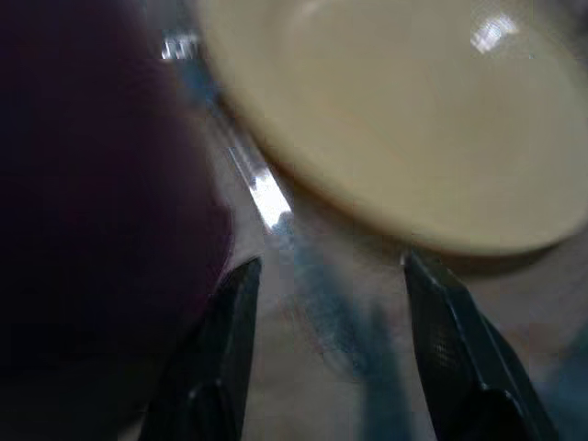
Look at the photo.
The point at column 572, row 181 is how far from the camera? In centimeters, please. That's 18.2 centimeters.
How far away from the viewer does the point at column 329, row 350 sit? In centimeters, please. It's roughly 12.4 centimeters from the lens.
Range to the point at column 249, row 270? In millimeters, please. 96 millimeters.
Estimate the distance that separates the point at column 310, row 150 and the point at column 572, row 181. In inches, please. Around 5.2 inches, point to point.
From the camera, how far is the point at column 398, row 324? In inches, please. That's 5.3 inches.
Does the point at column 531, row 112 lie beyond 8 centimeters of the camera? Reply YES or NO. YES
